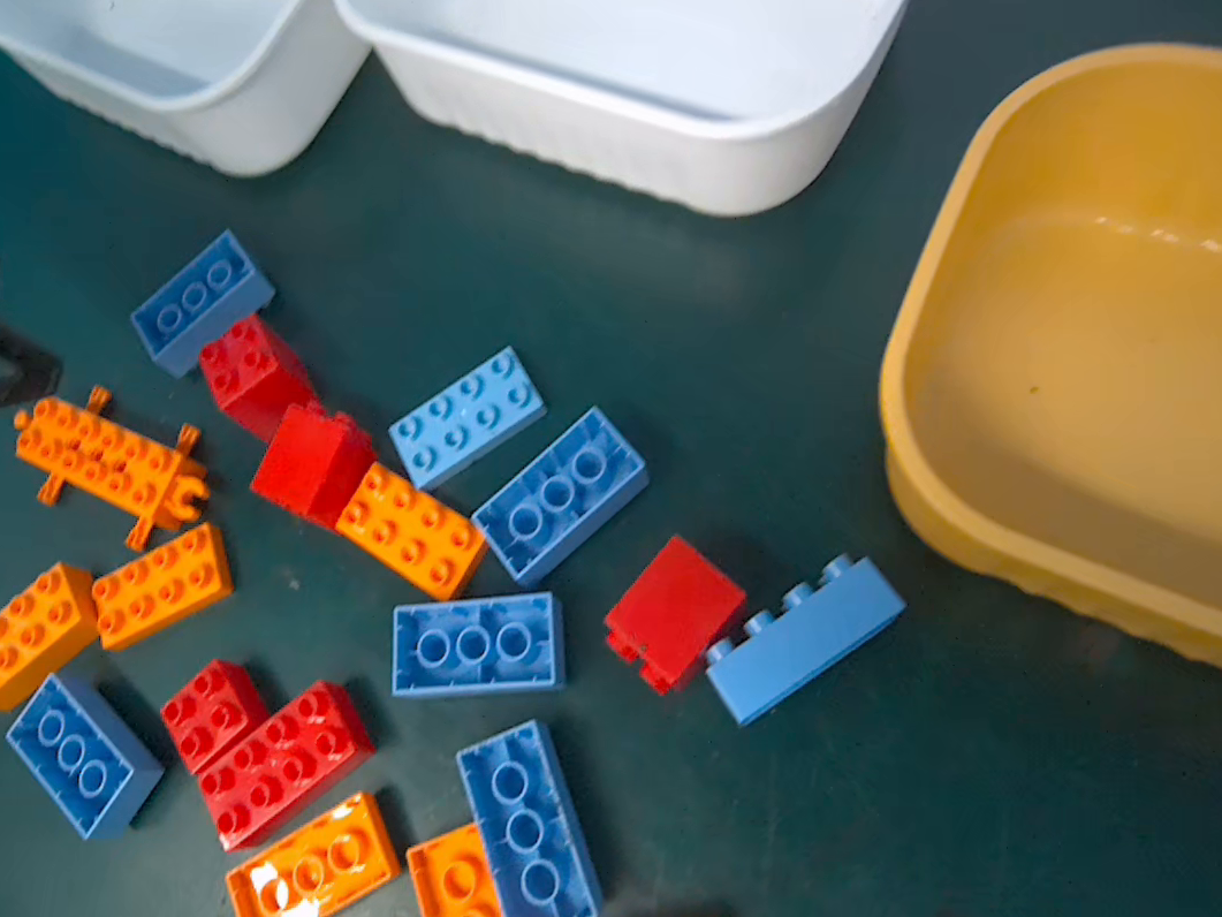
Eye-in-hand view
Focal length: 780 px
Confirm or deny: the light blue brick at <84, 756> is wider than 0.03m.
Yes

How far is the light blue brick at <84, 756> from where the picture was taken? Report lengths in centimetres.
33.6

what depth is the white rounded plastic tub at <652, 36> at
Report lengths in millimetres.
375

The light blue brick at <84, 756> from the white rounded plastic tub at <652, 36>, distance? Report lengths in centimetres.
40.6

